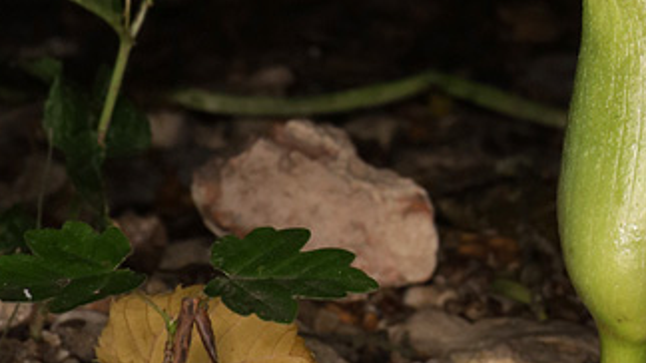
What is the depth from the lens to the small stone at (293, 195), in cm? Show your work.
Edges: (193, 176), (438, 252)
Actual span across the view ≈ 4.4 cm
Span in the image = √((438 - 193)² + (252 - 176)²) = 257 px
Focal length ≈ 4030 px
Distance from the camera = focal length × actual span / span in the image = 4030 × 4.4 / 257 = 69.0 cm
